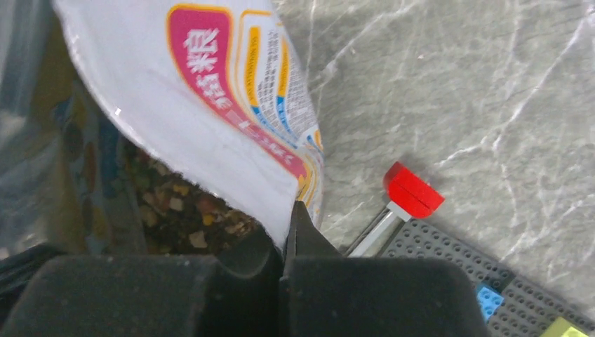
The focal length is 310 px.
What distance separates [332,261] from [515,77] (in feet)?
1.339

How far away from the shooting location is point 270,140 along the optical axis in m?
0.124

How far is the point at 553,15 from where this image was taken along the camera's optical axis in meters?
0.328

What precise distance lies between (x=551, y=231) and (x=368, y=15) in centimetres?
35.3

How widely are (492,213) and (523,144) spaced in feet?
0.298

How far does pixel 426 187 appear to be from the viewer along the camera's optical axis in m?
0.348

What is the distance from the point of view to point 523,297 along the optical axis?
0.384 meters

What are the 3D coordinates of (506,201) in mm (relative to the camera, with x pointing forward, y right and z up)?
(379, 256, -44)

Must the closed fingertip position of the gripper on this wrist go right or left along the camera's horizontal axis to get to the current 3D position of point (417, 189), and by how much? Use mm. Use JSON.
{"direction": "right", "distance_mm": 137}

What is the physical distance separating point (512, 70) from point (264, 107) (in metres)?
0.342

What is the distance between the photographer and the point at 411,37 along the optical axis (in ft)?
1.117

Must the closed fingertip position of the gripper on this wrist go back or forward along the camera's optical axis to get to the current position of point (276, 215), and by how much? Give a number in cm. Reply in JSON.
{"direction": "back", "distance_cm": 3.6}

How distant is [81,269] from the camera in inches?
1.29

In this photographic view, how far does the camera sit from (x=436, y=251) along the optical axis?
14.74 inches

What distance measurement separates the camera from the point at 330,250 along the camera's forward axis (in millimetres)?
84

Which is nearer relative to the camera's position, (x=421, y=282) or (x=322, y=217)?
(x=421, y=282)

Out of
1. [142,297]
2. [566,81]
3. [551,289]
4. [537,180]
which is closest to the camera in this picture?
[142,297]

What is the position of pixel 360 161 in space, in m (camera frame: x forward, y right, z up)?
(0.377, 0.071, 0.007)

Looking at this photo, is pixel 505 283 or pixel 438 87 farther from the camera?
pixel 505 283

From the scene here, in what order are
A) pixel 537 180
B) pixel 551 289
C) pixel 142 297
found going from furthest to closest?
pixel 551 289 → pixel 537 180 → pixel 142 297

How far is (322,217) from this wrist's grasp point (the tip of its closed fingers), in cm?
25.2

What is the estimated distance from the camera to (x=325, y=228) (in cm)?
40.0

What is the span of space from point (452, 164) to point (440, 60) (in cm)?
12.4

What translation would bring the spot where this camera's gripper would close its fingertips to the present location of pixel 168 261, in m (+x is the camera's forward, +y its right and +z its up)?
(-0.117, -0.009, 0.009)

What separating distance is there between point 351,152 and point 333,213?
0.269 feet

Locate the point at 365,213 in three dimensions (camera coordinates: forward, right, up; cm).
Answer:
(39.3, 8.1, -5.9)

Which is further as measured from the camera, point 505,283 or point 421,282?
point 505,283
